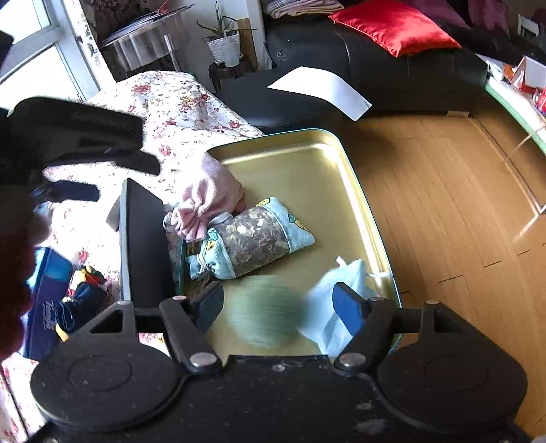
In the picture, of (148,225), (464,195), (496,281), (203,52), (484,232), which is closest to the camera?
(148,225)

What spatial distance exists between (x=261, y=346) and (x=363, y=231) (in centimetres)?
16.7

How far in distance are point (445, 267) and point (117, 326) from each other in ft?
2.51

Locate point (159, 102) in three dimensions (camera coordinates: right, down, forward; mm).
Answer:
(-278, -283, 494)

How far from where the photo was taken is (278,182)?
1.119 feet

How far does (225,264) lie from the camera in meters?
0.24

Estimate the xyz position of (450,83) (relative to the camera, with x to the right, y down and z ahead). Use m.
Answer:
(0.740, -0.612, 0.793)

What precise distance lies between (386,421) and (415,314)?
5.2cm

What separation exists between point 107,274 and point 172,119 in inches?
12.83

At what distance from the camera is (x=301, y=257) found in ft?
0.92

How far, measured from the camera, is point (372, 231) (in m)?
0.26

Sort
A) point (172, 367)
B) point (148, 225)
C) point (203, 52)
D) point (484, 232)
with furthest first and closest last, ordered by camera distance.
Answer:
point (203, 52), point (484, 232), point (148, 225), point (172, 367)

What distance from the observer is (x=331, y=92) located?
61.9 centimetres

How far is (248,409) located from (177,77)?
757 millimetres

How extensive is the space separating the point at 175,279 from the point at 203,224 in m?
0.07

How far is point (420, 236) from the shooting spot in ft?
2.23

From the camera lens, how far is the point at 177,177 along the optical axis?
35.1cm

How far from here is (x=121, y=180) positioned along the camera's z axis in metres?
0.36

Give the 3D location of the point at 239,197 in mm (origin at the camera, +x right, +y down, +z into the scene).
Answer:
(-48, -32, 299)

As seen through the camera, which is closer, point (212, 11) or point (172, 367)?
point (172, 367)

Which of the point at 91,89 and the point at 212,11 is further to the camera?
the point at 91,89

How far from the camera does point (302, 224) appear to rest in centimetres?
30.3
